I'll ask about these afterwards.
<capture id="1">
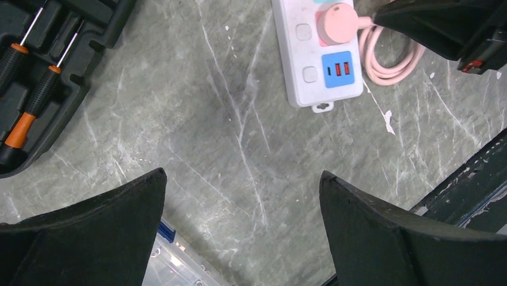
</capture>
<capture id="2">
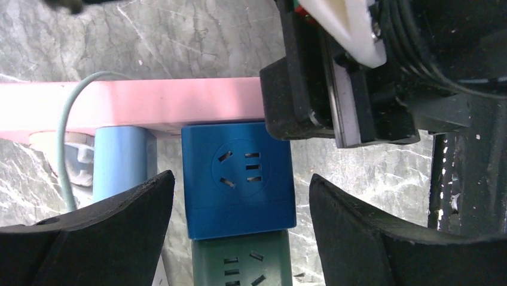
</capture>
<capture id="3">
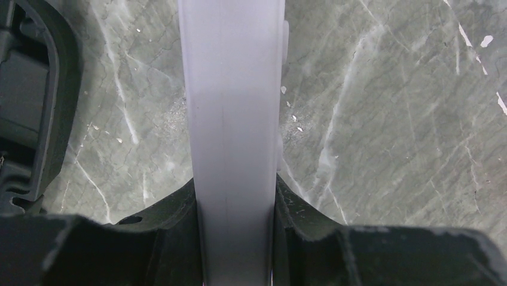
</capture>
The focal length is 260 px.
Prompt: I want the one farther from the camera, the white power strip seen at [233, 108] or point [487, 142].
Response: point [487, 142]

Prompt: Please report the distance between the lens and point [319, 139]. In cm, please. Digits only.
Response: 17.8

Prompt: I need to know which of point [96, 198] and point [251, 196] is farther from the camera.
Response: point [96, 198]

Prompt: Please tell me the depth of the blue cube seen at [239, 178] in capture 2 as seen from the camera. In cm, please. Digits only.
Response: 13.4

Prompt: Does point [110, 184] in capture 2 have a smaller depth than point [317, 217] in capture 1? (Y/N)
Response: Y

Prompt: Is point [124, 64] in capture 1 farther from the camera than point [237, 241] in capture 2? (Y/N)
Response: Y

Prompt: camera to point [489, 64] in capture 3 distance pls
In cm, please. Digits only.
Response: 16.4

